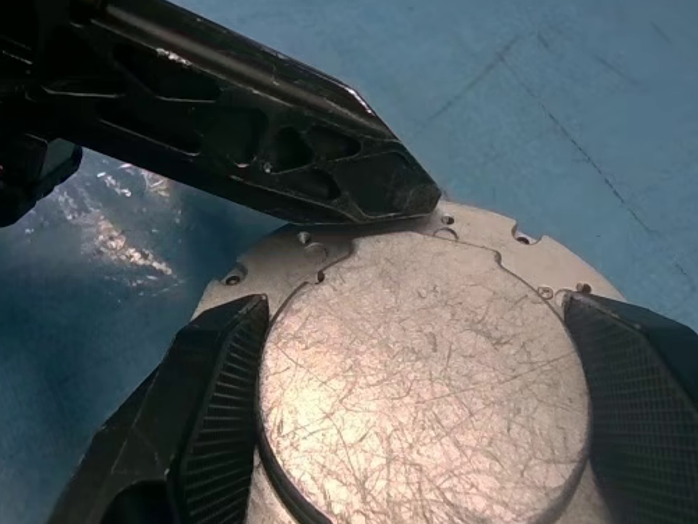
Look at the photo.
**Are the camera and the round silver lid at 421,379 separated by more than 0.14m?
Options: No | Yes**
No

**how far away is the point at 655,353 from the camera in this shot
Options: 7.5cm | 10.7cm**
7.5cm

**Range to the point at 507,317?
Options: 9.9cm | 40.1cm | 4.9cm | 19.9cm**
9.9cm

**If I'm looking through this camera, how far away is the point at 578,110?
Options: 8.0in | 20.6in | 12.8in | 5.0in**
8.0in

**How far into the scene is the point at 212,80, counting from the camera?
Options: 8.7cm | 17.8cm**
8.7cm

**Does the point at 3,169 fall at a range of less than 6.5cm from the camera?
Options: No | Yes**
No

